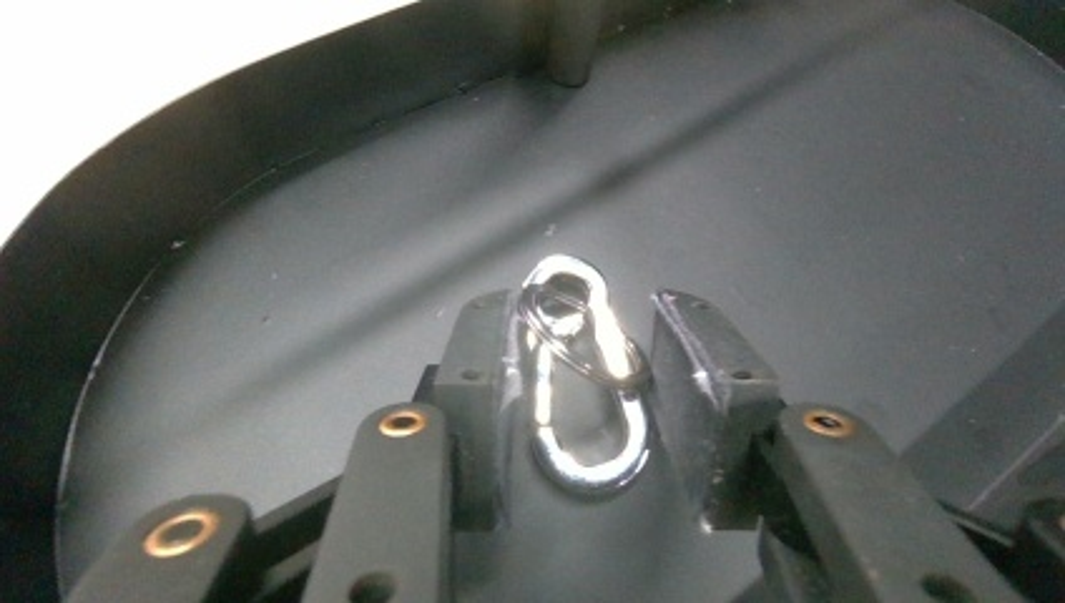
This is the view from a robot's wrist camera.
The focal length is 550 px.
Before the grasp: does the silver carabiner clip fit within a 49 mm grip aperture? (yes/no)
Answer: yes
Can you tell how far the silver carabiner clip is from the camera? Answer in millimetres.
Answer: 104 mm
Tell me how long the silver carabiner clip is, end to end. Answer in millimetres.
Answer: 45 mm
